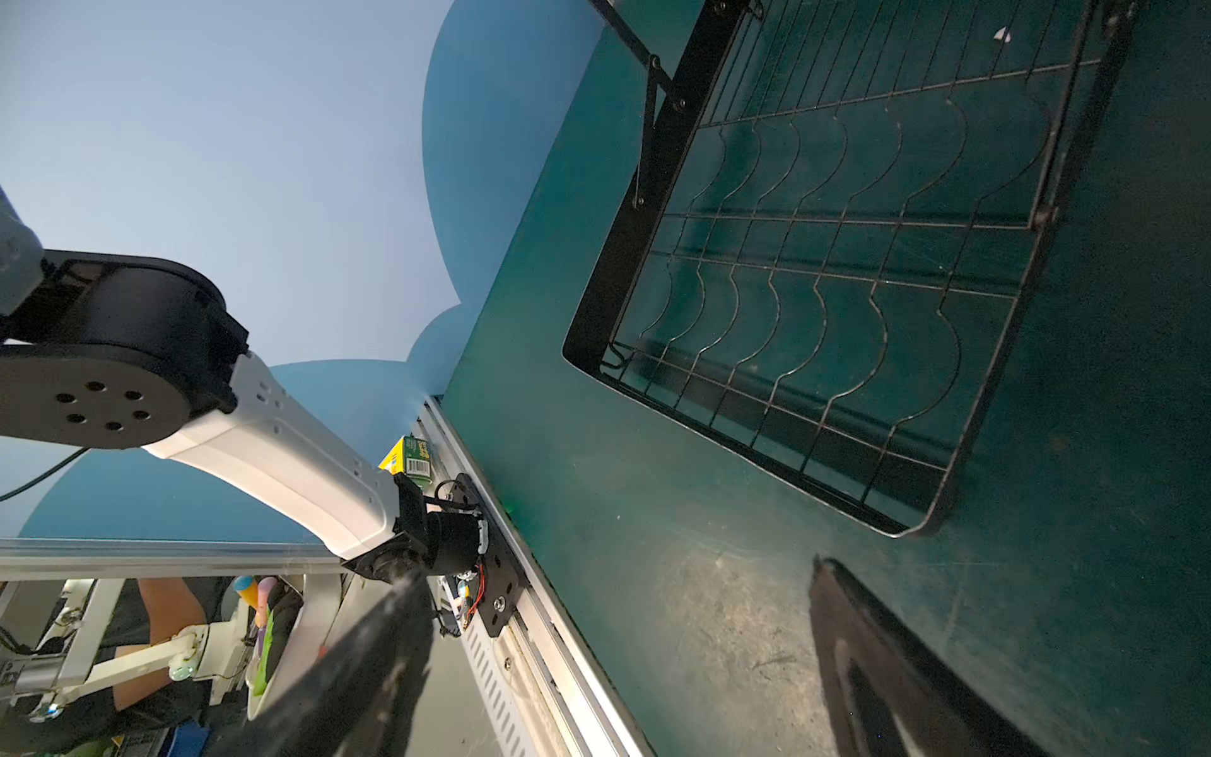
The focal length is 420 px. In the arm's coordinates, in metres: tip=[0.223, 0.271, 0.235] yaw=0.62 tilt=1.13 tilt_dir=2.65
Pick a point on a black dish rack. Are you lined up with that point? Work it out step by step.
Black dish rack: pixel (809, 293)
Spot straight below the gripper: (873, 582)
Error right in the image ≈ 0.007 m, after correcting for the viewing angle (in raw pixels, the point is left of the landing spot)
Error up in the image ≈ 0.177 m
Image right, in the arm's axes = (cos(yaw), sin(yaw)) = (cos(0.62), sin(0.62)) = (0.814, 0.581)
Image up, in the arm's axes = (-sin(yaw), cos(yaw)) = (-0.581, 0.814)
Move = error right × image right + error up × image up = 0.007 × (0.814, 0.581) + 0.177 × (-0.581, 0.814) = (-0.097, 0.148) m
New position = tip + move = (0.223, 0.271) + (-0.097, 0.148) = (0.126, 0.419) m
Distance to move = √((-0.097)² + 0.148²) = 0.177 m
Lined up (within 0.02 m)? 0.177 ≥ 0.02, so no
